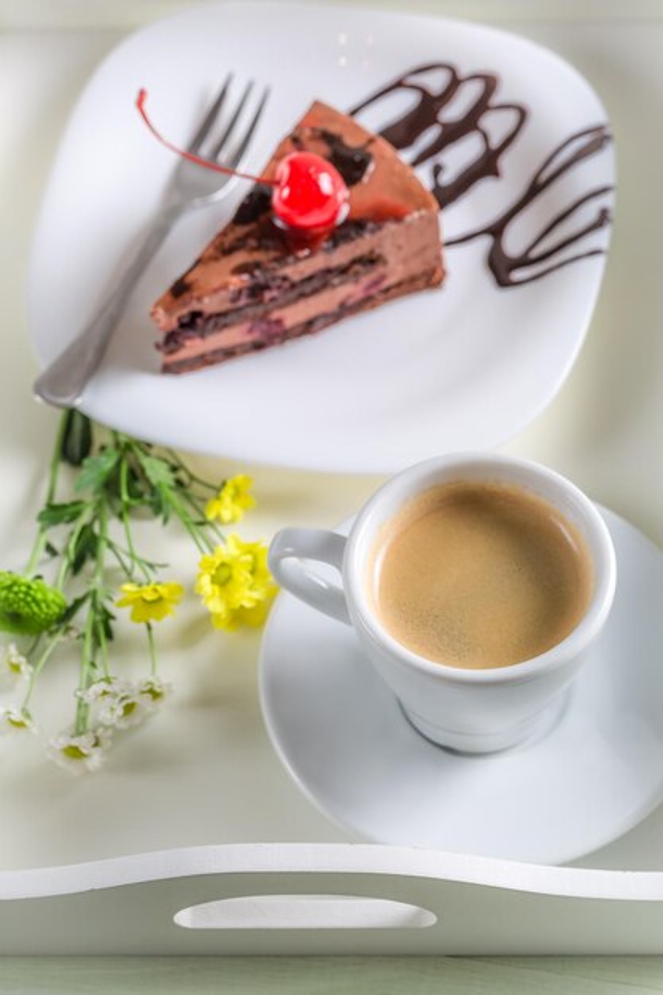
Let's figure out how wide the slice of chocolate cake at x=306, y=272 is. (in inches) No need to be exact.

2

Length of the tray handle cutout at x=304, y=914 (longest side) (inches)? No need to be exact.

3

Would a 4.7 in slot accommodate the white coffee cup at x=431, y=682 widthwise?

Yes

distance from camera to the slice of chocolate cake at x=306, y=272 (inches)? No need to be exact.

27

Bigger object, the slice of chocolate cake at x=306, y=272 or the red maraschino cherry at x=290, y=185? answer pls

slice of chocolate cake

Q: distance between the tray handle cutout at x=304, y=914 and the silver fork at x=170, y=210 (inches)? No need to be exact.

10

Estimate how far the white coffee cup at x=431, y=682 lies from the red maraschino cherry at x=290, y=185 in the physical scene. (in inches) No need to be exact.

8

